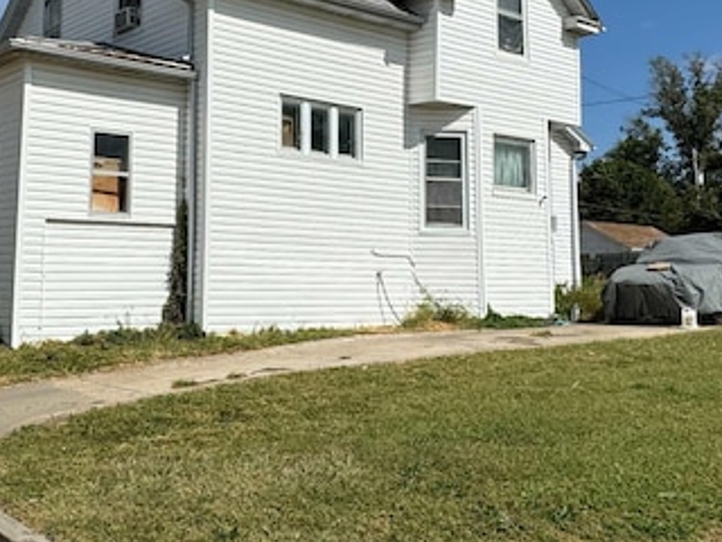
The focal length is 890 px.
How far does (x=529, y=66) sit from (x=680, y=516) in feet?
46.0

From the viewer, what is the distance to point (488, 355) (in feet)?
38.9

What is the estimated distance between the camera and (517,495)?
17.6 ft

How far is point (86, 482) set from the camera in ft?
19.2

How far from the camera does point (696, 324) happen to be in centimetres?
1684

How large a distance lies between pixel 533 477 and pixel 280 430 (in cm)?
232

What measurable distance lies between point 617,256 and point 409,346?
22544 millimetres

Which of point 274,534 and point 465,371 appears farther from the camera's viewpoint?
point 465,371

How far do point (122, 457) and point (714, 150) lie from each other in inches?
2312

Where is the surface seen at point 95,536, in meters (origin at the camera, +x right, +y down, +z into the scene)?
(-1.43, 1.42, 4.82)

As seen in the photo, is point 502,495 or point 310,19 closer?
point 502,495

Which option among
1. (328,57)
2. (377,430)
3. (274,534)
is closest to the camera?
(274,534)

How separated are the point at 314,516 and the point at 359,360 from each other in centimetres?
660

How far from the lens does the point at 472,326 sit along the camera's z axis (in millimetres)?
16593

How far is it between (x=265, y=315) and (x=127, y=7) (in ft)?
20.0

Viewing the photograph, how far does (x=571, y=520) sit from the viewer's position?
498 centimetres

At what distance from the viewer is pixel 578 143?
2062 cm

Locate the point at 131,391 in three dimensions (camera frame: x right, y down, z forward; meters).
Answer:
(-2.44, 1.28, 9.47)

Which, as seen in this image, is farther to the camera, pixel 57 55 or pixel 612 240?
pixel 612 240

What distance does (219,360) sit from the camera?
11.9 meters

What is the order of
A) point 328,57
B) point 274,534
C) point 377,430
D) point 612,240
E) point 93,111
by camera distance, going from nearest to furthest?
1. point 274,534
2. point 377,430
3. point 93,111
4. point 328,57
5. point 612,240

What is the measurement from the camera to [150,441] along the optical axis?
7008mm

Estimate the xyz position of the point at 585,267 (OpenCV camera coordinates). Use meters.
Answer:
(8.29, -0.24, 35.13)
